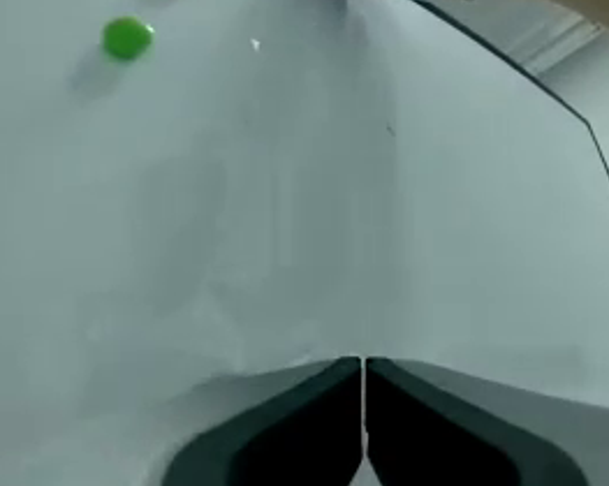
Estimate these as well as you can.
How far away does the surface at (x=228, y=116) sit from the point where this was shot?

205 millimetres

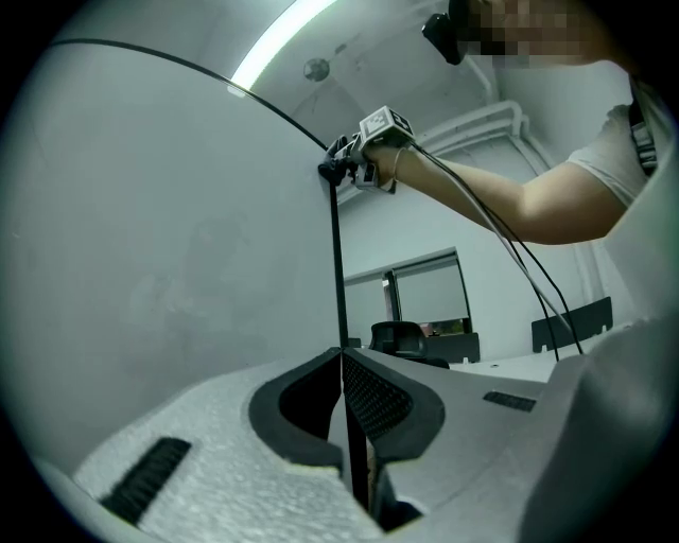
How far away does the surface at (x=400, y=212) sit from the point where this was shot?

1749 millimetres

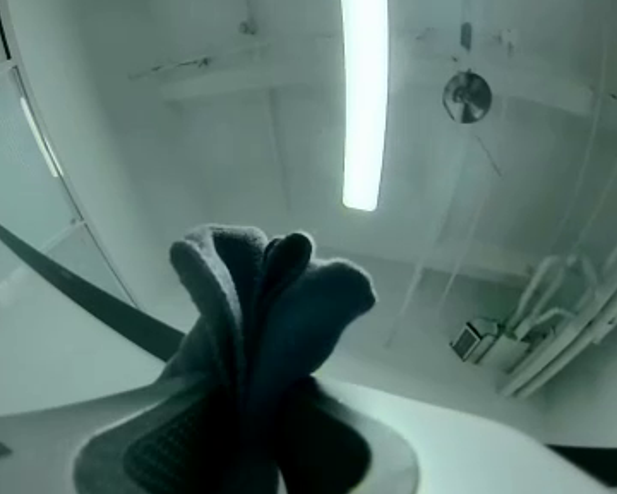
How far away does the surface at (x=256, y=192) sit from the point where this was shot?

2567 millimetres

